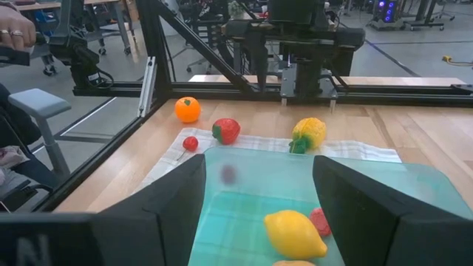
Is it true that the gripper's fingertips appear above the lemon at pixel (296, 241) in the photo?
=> Yes.
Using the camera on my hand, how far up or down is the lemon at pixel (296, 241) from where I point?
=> A correction of 11.8 centimeters down.
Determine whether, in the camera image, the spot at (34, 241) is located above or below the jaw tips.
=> In the camera image, the spot at (34, 241) is below the jaw tips.
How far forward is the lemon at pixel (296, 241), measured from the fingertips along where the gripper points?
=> About 7.7 centimeters.
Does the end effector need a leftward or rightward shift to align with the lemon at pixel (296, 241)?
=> It's right for the lemon at pixel (296, 241).
